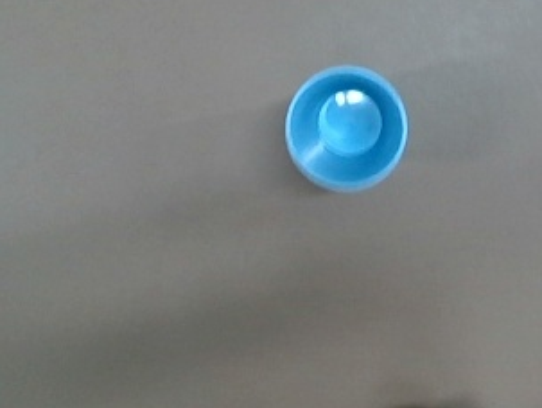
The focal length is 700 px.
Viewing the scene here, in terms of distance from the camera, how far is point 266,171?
0.590 metres

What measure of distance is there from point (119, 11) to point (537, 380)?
472 millimetres

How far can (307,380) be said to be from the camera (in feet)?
2.021

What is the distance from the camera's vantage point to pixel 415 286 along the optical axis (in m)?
0.588

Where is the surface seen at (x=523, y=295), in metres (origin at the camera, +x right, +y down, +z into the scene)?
(0.216, 0.079, 0.575)

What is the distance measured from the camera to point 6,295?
0.641 meters

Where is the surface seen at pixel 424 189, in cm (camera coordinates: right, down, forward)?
(12.9, -1.2, 57.3)

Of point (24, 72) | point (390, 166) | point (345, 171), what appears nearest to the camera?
point (390, 166)

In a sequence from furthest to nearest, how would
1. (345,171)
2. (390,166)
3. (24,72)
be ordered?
(24,72) > (345,171) > (390,166)

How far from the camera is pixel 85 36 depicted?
1.941 ft

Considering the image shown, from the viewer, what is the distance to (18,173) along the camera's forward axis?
62.0 centimetres

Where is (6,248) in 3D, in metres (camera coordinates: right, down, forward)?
(-0.223, 0.038, 0.634)

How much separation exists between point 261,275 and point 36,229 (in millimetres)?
195

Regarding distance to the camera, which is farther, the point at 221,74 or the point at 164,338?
the point at 164,338

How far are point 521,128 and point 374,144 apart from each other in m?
0.124

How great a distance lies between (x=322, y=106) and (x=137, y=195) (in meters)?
0.174

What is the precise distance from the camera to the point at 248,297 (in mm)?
611

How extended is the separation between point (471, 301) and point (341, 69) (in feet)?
0.747

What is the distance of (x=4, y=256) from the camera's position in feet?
2.083

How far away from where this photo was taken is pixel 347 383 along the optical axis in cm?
61.1

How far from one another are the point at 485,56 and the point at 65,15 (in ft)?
1.130

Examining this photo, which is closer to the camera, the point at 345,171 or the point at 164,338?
the point at 345,171
